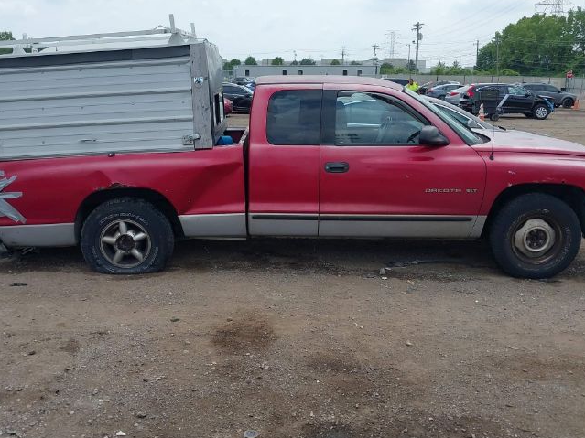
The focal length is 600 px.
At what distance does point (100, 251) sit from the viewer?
5.44 m

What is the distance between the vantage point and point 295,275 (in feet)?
18.1

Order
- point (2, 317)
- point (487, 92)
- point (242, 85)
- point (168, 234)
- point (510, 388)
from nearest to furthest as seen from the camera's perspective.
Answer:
point (510, 388) < point (2, 317) < point (168, 234) < point (487, 92) < point (242, 85)

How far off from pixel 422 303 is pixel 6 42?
4322mm

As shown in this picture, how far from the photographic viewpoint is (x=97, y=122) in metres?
5.23

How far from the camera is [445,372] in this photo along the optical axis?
3.87 m

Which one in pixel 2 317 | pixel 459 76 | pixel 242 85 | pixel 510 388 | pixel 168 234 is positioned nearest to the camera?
pixel 510 388

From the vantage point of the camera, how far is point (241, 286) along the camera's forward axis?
17.3ft

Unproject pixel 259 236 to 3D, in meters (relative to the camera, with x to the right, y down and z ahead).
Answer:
(-0.31, 0.16, 5.54)

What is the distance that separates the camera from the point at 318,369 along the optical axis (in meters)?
3.85

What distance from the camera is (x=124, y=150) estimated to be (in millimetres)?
5276

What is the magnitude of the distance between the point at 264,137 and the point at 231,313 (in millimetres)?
1608

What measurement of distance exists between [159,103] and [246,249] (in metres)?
1.83

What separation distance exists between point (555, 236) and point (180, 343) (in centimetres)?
341

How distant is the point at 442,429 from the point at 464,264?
280 cm

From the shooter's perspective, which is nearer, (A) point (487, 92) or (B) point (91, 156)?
(B) point (91, 156)

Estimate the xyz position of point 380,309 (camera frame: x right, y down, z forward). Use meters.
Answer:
(0.69, 0.71, 4.80)

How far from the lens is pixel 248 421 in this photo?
330 centimetres

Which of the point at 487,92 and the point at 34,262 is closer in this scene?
the point at 34,262

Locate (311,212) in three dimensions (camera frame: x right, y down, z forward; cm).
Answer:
(17, -6, 536)

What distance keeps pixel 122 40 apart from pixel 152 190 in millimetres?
1433

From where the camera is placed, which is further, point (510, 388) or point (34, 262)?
point (34, 262)

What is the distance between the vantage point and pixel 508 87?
94.1ft
